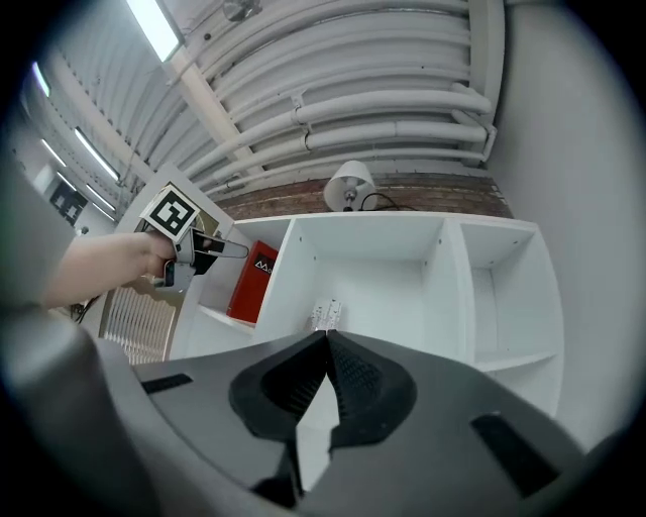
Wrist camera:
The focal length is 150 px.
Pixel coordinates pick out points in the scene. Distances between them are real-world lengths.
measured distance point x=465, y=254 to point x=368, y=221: 24 centimeters
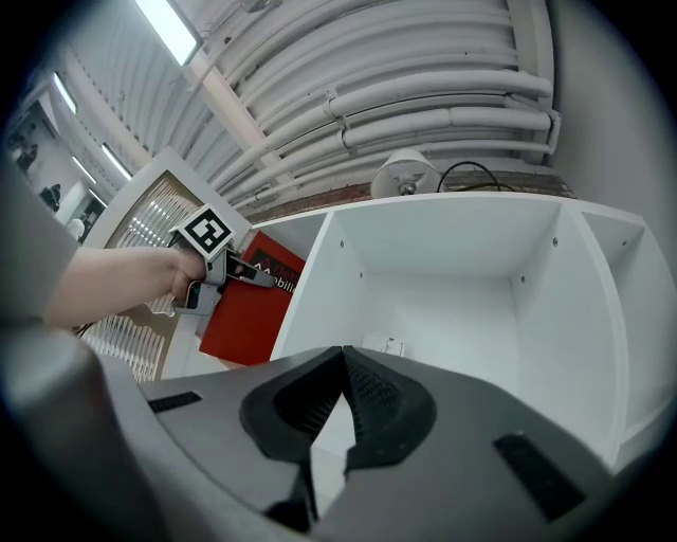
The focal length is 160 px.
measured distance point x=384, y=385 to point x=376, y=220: 26 centimeters
